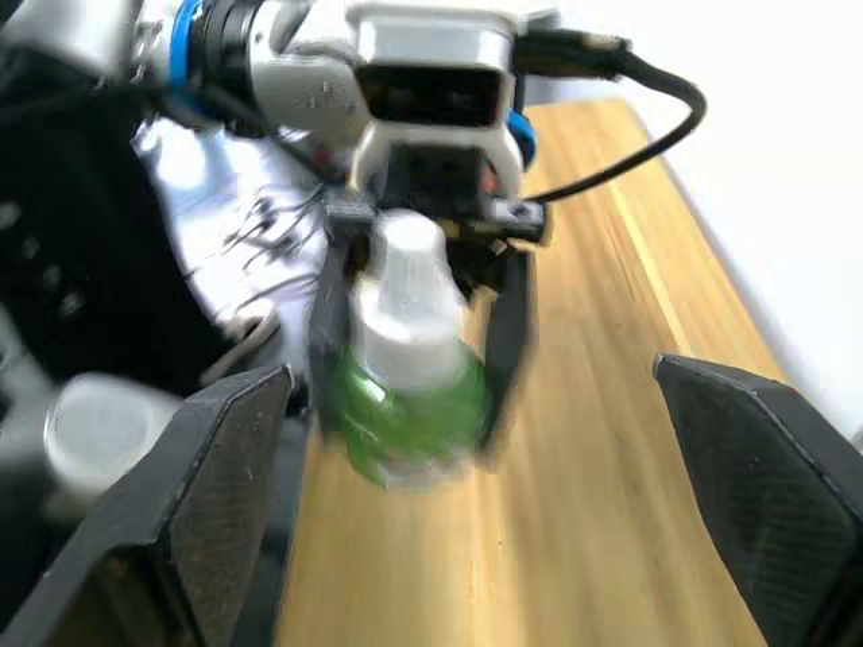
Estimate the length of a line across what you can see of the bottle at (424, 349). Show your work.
Real size ≈ 3.7 cm
Edge pixels: (344, 349), (471, 349)
Apparent size = 471 - 344 = 127 px
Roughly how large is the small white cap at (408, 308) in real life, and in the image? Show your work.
Real size ≈ 4.5 cm
Edge pixels: (408, 210), (408, 387)
Apparent size = 387 - 210 = 177 px
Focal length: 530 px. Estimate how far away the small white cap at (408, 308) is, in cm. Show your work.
Distance from the camera = focal length * real size / apparent size = 530 * 4.5 / 177 = 13.5 cm
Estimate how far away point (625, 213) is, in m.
0.414
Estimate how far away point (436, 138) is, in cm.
18.1
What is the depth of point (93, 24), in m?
0.258
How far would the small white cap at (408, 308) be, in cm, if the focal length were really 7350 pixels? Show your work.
Distance from the camera = focal length * real size / apparent size = 7350 * 4.5 / 177 = 186.9 cm
